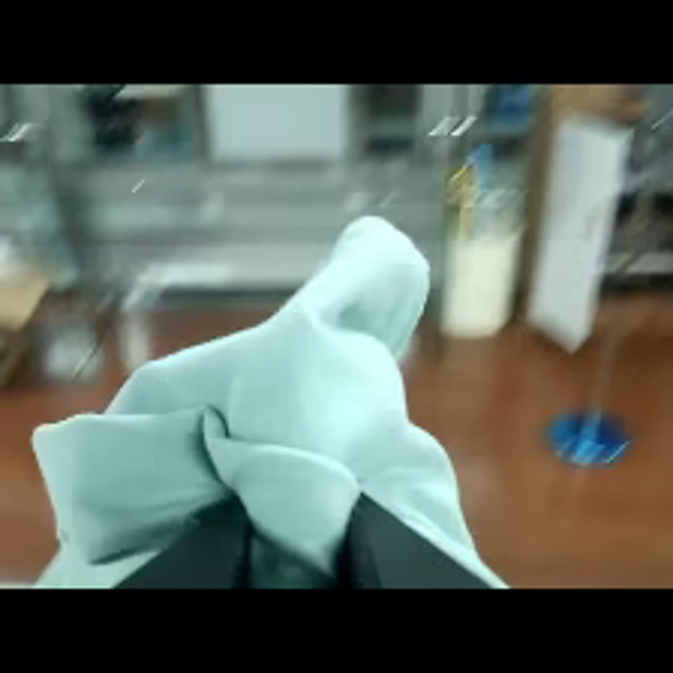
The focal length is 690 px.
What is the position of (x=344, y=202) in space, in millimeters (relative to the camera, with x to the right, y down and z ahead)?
(85, -281, 1124)

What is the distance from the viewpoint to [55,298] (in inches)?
47.12

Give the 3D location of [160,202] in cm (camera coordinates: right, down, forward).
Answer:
(-22.3, -29.3, 117.4)

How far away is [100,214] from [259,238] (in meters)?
0.28

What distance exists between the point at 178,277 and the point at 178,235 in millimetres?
78

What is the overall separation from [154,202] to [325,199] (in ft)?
0.96

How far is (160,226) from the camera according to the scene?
1197 millimetres

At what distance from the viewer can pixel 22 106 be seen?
3.293ft

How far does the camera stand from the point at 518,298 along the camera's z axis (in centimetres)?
109.8

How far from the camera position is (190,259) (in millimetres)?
1220

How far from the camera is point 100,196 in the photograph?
1.17 m

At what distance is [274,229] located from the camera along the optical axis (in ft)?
3.84

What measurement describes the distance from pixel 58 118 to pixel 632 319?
0.93 m

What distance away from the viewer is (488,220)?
3.346 feet

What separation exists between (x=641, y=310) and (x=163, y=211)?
2.608 feet

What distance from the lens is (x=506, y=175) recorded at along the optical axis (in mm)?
992

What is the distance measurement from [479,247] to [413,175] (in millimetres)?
158

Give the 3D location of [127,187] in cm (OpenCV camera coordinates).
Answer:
(-27.6, -31.5, 116.0)
